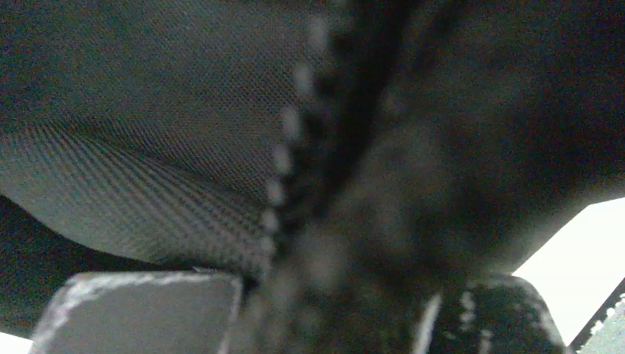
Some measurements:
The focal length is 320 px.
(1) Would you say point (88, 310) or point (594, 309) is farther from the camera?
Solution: Point (594, 309)
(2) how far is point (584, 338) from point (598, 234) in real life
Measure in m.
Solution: About 0.074 meters
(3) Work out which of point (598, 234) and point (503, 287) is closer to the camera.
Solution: Point (503, 287)
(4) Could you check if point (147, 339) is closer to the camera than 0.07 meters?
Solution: Yes
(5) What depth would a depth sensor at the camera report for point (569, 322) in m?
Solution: About 0.219 meters
